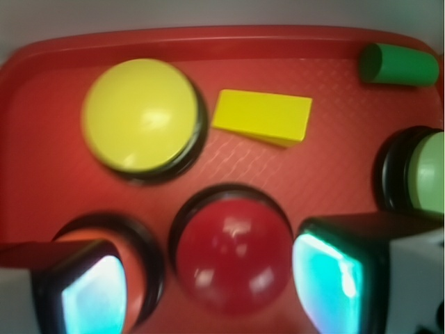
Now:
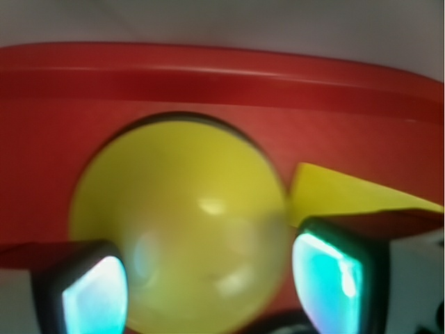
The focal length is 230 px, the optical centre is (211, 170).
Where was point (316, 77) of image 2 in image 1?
[214, 36]
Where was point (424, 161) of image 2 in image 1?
[316, 84]
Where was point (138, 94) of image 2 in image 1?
[115, 63]
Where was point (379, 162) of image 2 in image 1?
[276, 87]
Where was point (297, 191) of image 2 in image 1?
[216, 109]
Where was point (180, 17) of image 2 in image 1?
[131, 15]
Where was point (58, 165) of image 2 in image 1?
[73, 108]
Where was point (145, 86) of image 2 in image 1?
[118, 57]
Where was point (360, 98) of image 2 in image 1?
[250, 46]
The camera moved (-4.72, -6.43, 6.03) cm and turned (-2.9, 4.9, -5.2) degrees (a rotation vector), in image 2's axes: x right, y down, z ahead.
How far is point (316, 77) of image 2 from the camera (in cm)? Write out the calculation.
In image 1: (214, 36)
Lens distortion: small
With the camera's turn undone = (214, 36) rotated by (2.9, -4.9, 5.2) degrees = (207, 20)
Parallax in x = 207 − 316 = -109 px
Pixels from centre = 207 − 211 = -4 px
Depth = (focal length × move right − pixels from centre × move ahead) / parallax = (230 × (-4.72) − (-4) × 6.03) / (-109) = (-1085.6 − (-24.12)) / (-109) = -1061.48 / (-109) = 9.7 cm
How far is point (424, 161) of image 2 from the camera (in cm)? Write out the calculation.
In image 1: (316, 84)
Lens distortion: too large to triangulate
Depth by eye ≈ 11.9 cm
